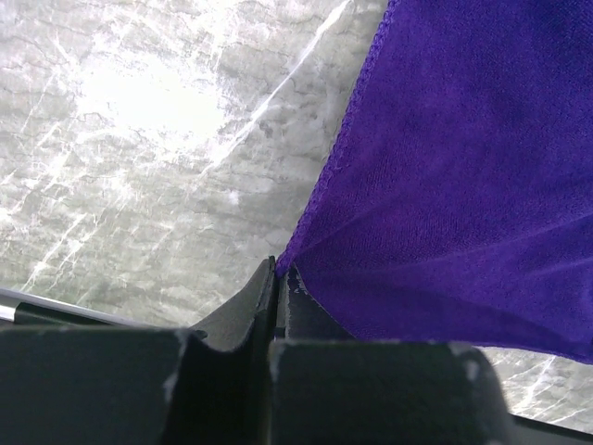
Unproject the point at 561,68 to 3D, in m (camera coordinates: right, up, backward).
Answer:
(0.111, 0.065, -0.149)

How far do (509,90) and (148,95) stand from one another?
0.525 ft

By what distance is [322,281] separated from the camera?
0.18m

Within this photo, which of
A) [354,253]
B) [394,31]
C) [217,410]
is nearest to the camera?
[217,410]

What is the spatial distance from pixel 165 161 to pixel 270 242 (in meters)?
0.07

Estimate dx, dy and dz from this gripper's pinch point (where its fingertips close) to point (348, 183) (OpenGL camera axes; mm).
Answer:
(30, 36, -13)

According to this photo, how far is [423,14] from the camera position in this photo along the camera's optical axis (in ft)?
0.49

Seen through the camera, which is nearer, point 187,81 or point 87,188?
point 187,81

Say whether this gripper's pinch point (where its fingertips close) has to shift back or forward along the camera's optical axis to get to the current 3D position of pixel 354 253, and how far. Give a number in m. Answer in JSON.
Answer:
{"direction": "forward", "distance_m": 0.026}

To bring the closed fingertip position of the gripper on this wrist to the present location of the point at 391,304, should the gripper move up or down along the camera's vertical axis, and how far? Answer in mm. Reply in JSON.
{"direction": "down", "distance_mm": 24}

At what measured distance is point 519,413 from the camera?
30.4 centimetres

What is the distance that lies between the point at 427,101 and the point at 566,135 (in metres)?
0.07

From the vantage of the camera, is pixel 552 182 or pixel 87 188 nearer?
pixel 552 182

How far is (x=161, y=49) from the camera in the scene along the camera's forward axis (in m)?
0.16

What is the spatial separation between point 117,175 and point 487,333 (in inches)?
8.66

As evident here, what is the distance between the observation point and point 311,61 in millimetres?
167

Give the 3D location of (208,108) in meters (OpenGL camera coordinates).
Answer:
(-0.042, 0.056, -0.174)

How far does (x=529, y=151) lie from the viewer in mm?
162

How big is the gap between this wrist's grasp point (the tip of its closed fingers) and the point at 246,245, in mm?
65

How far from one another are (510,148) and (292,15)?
114 millimetres

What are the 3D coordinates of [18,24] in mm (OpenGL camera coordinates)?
(-118, 85, -153)

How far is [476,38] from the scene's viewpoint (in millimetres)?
143

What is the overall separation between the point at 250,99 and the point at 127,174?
7.5 centimetres

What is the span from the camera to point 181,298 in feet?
0.74

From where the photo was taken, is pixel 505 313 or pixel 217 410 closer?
pixel 217 410

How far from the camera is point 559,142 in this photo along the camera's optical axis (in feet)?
0.53

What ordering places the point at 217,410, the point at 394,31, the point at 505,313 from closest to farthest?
the point at 217,410 → the point at 394,31 → the point at 505,313
